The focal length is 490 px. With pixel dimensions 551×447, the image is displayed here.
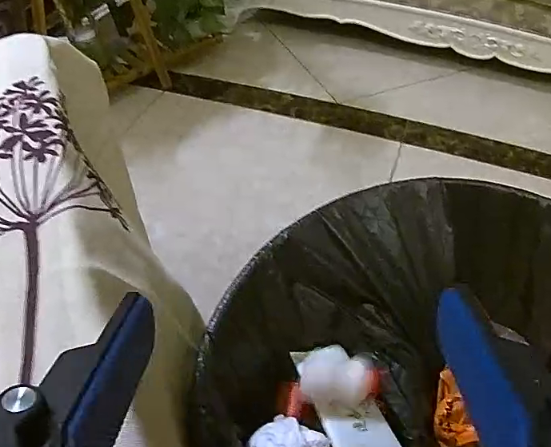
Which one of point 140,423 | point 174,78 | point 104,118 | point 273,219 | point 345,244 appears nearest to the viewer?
point 140,423

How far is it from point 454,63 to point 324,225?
1.32 metres

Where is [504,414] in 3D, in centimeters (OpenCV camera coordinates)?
(4.1, 3.6, 7.8)

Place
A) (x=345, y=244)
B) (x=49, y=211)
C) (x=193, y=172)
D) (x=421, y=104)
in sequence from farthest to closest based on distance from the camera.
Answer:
(x=421, y=104)
(x=193, y=172)
(x=345, y=244)
(x=49, y=211)

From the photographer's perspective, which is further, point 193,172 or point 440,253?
point 193,172

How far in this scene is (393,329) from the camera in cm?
29.1

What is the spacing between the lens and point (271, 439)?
0.742 ft

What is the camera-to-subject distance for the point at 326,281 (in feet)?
0.95

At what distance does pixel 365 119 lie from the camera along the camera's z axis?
1.24 meters

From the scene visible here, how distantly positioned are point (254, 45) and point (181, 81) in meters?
0.29

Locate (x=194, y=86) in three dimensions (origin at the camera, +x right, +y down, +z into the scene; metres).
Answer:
(-0.234, -0.390, 1.355)

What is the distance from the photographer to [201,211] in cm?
104.4

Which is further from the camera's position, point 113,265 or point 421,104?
point 421,104

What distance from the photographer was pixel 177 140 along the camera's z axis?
1.20 metres

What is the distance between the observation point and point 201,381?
224 millimetres

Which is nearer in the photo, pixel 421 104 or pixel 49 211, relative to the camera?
pixel 49 211

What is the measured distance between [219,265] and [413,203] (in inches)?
26.88

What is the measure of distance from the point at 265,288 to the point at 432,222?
11.5 centimetres

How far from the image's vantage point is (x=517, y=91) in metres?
1.30

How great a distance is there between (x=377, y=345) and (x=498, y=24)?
4.109ft

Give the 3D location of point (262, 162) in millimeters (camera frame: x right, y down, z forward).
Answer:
(-30, -143, 1142)

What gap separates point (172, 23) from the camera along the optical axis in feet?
3.90

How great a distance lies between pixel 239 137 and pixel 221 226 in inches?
11.35
